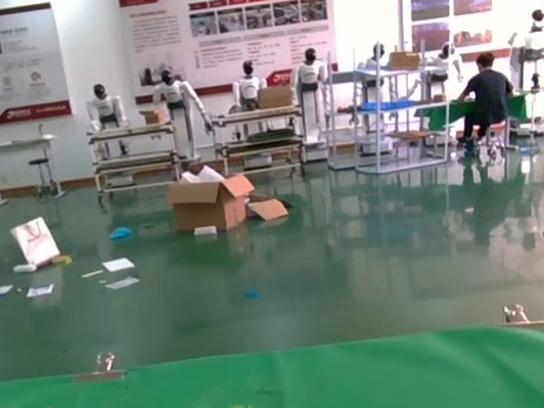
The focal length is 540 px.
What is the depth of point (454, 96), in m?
6.419
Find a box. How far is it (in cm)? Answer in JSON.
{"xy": [201, 204], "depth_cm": 434.3}
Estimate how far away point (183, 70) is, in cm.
640.6
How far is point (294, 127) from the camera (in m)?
6.840
